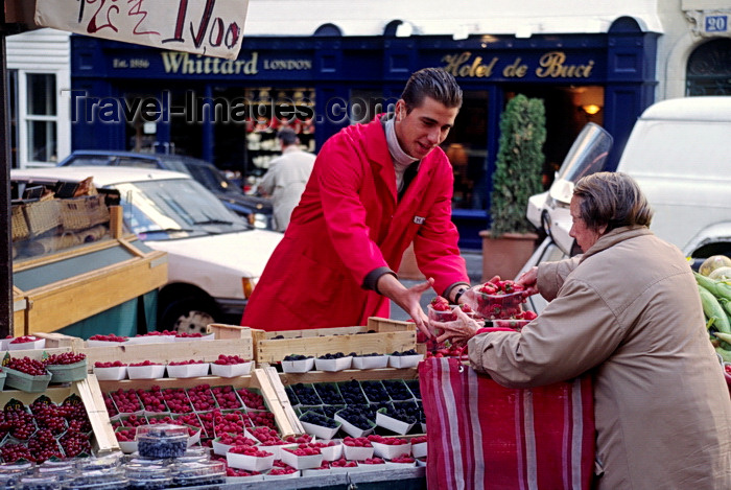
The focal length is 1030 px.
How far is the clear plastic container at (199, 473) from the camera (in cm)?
348.0
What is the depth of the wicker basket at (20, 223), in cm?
697.3
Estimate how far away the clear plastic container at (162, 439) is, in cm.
360.7
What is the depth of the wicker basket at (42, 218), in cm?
734.4
